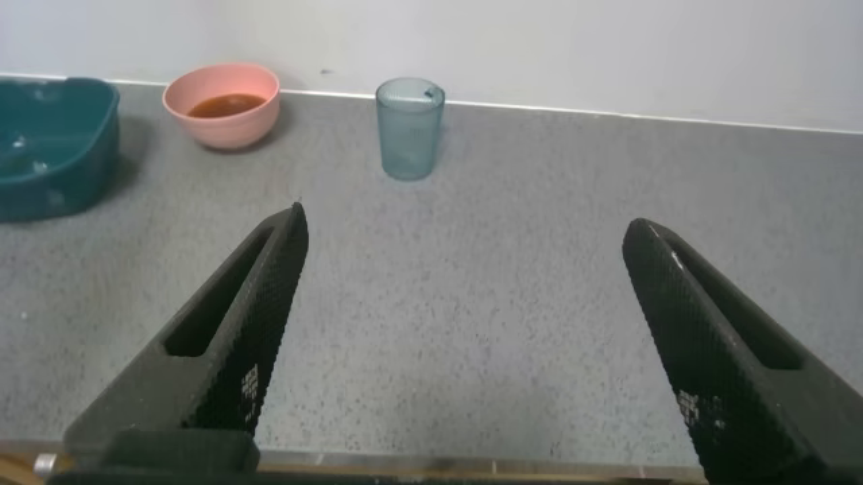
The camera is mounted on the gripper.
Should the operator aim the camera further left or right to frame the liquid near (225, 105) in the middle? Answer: Left.
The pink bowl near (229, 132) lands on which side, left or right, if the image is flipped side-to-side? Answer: Right.
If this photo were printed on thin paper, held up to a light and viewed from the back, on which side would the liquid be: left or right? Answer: Right.
